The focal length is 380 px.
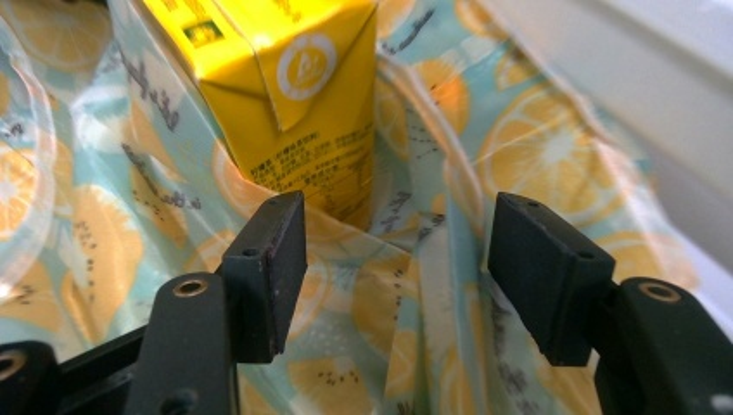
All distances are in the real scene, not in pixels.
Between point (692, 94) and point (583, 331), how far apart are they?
0.331ft

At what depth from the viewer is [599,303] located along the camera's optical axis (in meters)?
0.07

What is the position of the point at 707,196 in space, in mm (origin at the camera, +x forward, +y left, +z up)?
(138, -126, 4)

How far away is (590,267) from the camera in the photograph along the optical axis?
69 millimetres

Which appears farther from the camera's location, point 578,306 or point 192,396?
point 578,306

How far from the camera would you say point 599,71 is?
0.14 m

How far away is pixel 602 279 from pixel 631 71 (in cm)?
10.3

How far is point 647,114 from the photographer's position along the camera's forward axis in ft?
0.45

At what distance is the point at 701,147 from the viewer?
0.13 metres

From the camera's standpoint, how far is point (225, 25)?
82mm

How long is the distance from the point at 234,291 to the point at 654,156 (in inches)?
6.20

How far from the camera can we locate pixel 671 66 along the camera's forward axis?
0.12 meters

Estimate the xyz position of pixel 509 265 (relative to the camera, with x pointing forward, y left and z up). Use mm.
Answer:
(88, -34, -14)

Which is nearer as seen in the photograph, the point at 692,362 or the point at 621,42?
the point at 692,362

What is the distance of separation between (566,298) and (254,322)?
60mm

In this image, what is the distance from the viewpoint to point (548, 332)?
0.07 meters

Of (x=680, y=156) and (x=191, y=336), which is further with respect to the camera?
(x=680, y=156)

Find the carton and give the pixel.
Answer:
(277,95)
